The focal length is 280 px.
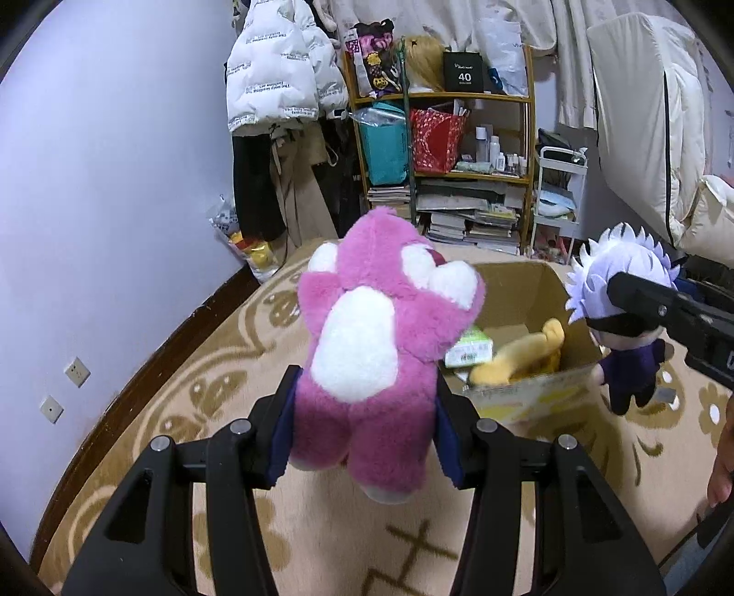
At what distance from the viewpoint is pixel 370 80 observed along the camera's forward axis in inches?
32.04

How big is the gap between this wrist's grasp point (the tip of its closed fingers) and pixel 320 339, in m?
0.04

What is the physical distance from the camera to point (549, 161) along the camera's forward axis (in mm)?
750

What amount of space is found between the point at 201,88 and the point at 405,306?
4.458 ft

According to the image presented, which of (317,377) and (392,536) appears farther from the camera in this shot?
(392,536)

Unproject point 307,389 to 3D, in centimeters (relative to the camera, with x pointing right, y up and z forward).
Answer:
(-2.0, -3.2, 9.7)

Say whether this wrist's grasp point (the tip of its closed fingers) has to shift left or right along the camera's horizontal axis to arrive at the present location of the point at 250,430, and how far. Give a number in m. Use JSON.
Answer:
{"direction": "left", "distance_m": 0.033}

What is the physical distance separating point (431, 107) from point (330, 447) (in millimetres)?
1100

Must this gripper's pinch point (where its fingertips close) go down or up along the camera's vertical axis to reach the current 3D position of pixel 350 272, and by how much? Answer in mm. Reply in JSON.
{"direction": "up", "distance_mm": 45}

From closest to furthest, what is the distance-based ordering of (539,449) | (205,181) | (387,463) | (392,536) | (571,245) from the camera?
(539,449), (387,463), (392,536), (571,245), (205,181)

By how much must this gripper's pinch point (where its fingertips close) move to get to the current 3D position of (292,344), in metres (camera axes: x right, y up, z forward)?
(-0.099, -0.029, 0.257)

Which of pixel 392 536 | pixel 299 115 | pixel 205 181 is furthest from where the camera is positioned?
pixel 205 181

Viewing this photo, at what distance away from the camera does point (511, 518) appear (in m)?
0.04

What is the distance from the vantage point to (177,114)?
0.77m

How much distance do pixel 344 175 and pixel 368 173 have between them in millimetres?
148

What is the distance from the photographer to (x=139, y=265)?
821mm

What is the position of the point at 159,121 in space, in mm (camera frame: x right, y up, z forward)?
(-789, 691, 717)

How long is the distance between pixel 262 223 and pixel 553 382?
109.9cm

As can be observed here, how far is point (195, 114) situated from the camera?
0.84 meters

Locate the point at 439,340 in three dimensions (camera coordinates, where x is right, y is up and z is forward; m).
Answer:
(0.026, -0.014, 0.095)

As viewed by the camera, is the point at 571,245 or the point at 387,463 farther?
the point at 571,245

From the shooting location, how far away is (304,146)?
99.4 cm

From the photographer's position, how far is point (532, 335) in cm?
26.1

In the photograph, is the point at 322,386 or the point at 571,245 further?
the point at 571,245

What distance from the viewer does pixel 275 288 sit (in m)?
0.54

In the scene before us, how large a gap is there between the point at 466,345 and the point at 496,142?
39.98 inches

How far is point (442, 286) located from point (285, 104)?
84.8cm
